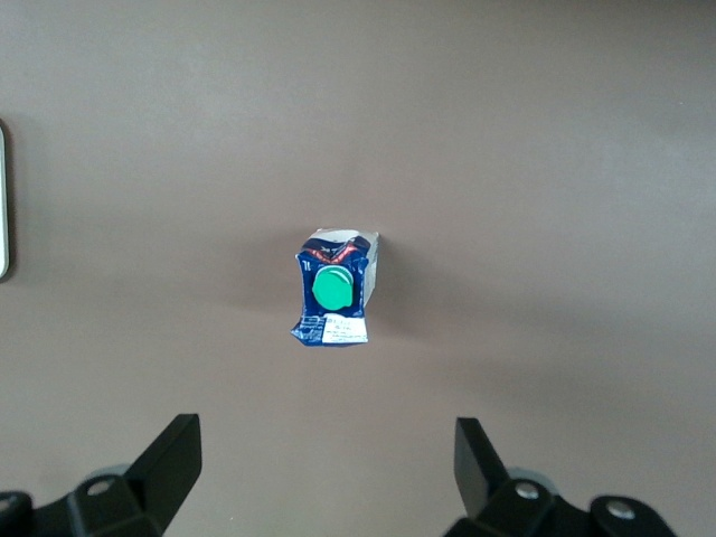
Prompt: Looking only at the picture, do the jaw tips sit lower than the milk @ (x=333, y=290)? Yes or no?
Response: Yes.

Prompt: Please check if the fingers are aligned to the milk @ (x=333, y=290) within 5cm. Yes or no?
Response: Yes

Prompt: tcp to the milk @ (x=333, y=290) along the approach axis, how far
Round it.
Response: Roughly 16cm ahead of the tips.

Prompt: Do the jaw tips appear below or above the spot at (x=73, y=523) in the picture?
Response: The jaw tips appear above the spot at (x=73, y=523) in the picture.

